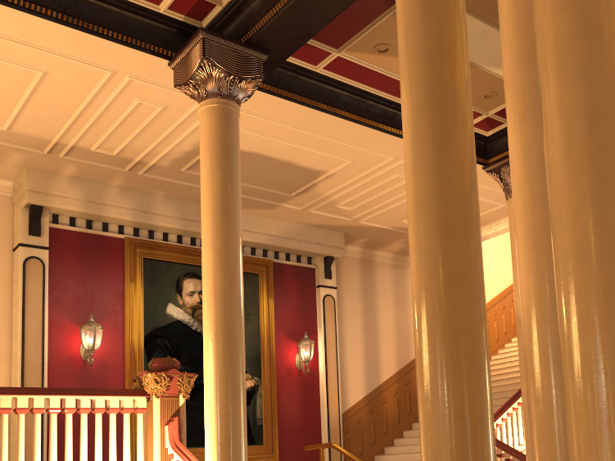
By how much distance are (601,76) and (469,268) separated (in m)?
0.97

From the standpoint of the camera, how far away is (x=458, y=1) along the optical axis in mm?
3699

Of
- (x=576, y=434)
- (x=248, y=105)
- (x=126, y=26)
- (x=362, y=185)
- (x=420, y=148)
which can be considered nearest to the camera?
(x=576, y=434)

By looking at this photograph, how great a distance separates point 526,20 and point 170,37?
3861 millimetres

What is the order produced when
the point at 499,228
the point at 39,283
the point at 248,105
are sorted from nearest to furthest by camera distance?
the point at 248,105, the point at 39,283, the point at 499,228

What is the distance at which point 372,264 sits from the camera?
14.2 m

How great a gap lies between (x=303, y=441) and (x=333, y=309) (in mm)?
2447

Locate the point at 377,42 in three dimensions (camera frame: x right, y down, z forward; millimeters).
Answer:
(669, -1794, 7413)

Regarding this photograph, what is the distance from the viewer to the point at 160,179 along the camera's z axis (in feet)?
35.3

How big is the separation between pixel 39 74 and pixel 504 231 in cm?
797

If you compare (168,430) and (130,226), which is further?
(130,226)

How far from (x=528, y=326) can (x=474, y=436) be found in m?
0.96

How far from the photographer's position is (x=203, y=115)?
266 inches

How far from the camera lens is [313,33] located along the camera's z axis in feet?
22.0

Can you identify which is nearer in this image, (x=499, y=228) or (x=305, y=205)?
(x=305, y=205)

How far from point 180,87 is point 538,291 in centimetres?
431

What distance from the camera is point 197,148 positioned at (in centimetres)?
984

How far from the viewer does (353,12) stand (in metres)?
6.97

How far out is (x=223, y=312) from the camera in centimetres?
612

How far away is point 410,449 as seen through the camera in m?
12.5

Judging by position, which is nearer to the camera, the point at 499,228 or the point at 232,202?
the point at 232,202

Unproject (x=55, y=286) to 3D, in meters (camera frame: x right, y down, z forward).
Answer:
(-3.47, 0.82, 10.41)

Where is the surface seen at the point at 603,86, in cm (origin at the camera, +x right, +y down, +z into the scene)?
(111, -55, 274)
